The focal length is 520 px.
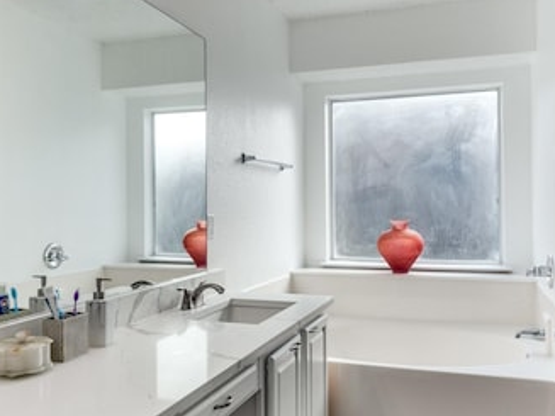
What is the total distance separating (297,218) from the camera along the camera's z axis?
12.2 feet

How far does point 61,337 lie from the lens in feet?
4.67

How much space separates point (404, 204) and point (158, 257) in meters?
2.13

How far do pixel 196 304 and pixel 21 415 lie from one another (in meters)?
1.11

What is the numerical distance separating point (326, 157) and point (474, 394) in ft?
6.77

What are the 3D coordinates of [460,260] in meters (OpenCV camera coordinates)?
(1.28, 0.37, 3.56)

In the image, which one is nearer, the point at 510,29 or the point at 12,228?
the point at 12,228

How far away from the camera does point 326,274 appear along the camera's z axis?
3545 mm

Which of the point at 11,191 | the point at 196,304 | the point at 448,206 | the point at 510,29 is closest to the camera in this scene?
the point at 11,191

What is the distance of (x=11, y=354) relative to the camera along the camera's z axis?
1.28 meters

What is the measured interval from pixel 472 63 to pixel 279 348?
244 centimetres

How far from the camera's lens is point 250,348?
5.00 ft

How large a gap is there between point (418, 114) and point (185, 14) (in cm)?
199

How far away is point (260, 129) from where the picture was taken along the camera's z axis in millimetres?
3028

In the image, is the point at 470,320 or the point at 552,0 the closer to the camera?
the point at 552,0

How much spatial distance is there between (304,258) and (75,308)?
243 cm

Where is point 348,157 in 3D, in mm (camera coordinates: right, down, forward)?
(537, -379, 3852)

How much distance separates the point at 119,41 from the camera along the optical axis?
1.93 meters

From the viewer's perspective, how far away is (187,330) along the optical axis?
5.83 ft

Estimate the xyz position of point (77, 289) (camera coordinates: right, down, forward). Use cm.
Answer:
(-64, 26, 169)

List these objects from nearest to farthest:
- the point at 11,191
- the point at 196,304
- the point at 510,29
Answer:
the point at 11,191 → the point at 196,304 → the point at 510,29

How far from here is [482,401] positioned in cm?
219
